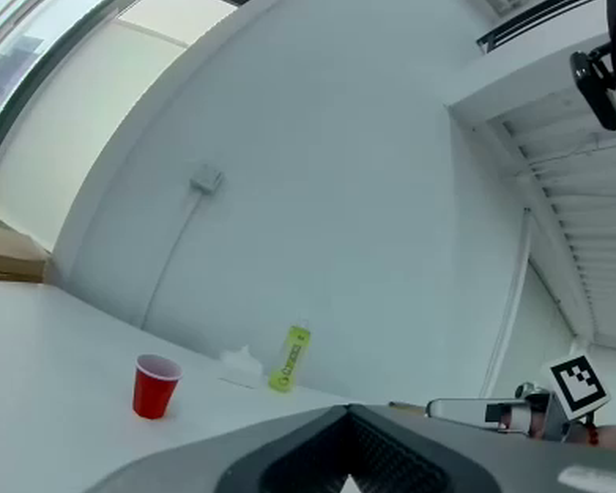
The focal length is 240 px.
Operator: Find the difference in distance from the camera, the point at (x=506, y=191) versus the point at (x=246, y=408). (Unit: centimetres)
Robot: about 101.6 cm
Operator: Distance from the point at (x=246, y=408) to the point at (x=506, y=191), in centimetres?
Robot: about 205.2 cm
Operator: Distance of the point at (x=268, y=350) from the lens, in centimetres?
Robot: about 81.0 cm
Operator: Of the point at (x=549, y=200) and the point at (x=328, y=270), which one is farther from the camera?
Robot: the point at (x=549, y=200)
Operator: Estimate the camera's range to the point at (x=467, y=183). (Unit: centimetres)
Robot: about 125.9 cm
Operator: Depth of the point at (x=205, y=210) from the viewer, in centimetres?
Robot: about 80.2 cm
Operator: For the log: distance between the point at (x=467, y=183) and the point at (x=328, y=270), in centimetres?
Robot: about 105.3 cm
